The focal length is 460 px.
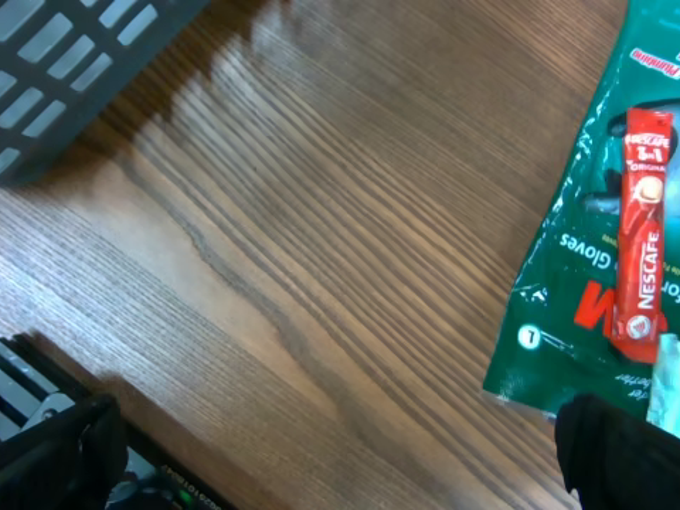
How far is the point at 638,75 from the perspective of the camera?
0.933 ft

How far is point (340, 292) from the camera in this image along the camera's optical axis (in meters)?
0.30

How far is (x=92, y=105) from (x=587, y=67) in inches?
12.52

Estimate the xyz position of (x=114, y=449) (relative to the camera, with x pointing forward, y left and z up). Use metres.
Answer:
(0.094, 0.046, -0.040)

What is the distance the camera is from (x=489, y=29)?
304 millimetres

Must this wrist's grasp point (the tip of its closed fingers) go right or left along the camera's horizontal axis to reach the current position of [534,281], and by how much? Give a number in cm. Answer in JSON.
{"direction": "right", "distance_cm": 12.0}

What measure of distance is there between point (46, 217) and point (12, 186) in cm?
3.1

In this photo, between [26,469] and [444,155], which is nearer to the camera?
[26,469]

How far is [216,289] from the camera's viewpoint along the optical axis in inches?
11.81

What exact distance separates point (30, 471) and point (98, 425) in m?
0.02

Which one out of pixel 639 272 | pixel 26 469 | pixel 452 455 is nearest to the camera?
pixel 26 469

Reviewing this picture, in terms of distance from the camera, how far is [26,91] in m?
0.23

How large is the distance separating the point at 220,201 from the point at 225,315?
0.07 m

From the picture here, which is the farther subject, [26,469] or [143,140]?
[143,140]

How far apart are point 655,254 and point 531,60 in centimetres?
14.7

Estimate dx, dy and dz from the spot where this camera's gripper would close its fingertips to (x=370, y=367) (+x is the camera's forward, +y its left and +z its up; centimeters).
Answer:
(20.1, -1.9, -3.9)

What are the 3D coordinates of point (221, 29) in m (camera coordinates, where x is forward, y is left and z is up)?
(0.306, 0.079, 0.150)

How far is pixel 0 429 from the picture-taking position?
279mm

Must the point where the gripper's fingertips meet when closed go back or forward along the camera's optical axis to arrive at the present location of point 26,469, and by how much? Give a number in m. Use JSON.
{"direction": "back", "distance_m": 0.026}

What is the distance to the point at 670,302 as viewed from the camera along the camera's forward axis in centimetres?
27.9

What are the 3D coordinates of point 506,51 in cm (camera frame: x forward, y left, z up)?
(30.3, -11.1, 13.6)

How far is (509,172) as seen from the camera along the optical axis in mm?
300

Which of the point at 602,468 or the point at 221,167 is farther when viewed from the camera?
the point at 221,167

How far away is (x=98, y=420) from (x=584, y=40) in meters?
0.35

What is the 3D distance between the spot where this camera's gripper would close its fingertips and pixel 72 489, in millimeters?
51

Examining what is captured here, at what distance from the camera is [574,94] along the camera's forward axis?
0.990ft

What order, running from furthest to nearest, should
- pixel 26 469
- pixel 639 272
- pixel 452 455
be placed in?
pixel 452 455, pixel 639 272, pixel 26 469
